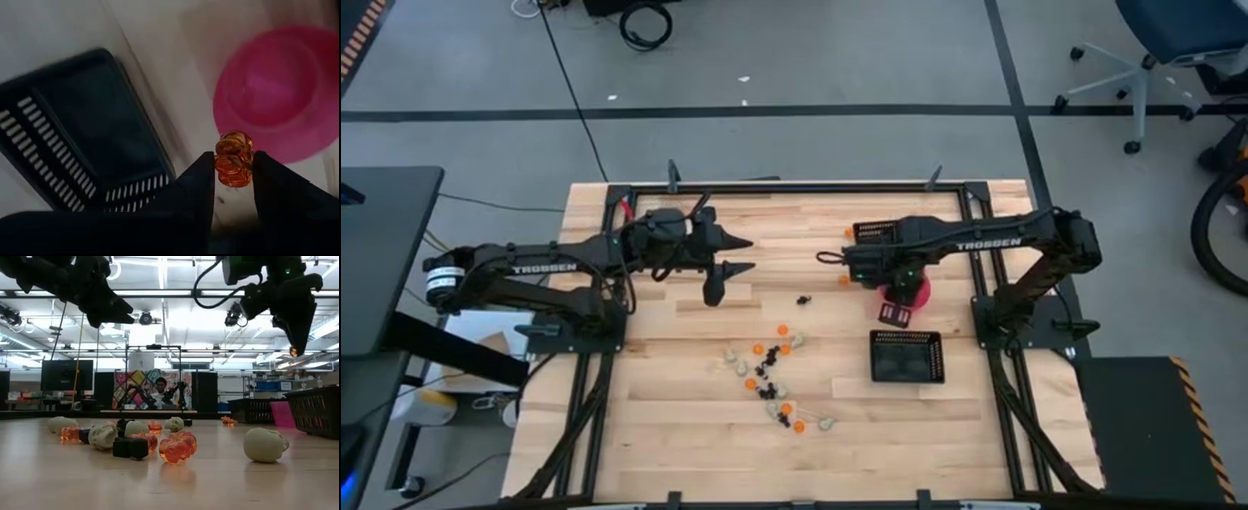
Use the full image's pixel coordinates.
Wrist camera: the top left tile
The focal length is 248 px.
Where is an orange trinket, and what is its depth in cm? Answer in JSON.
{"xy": [233, 158], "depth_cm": 9.9}
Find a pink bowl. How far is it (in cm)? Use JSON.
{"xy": [289, 95], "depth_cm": 23.0}
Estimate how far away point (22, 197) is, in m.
0.270
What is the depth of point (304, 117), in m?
0.240
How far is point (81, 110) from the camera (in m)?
0.226
